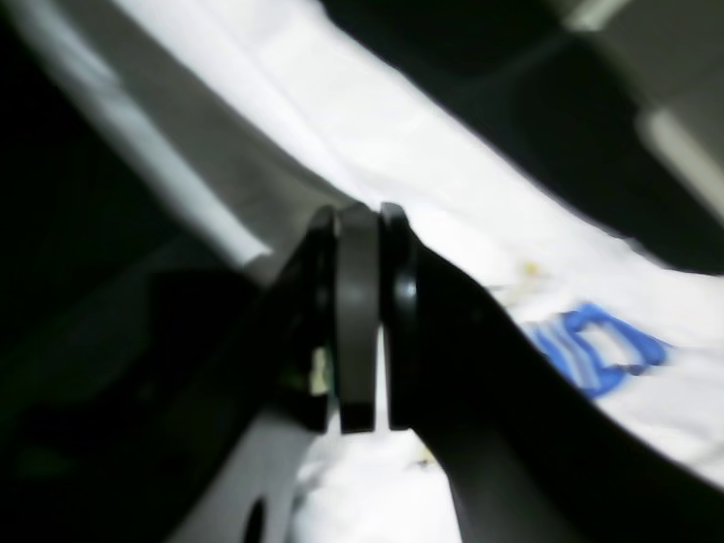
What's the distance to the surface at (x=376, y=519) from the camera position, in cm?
28.3
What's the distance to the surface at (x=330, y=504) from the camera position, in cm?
27.8
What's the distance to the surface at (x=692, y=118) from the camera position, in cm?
55.1
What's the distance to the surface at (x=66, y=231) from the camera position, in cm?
27.8
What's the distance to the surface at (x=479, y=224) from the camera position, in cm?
39.7
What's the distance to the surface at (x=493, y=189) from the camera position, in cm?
41.5
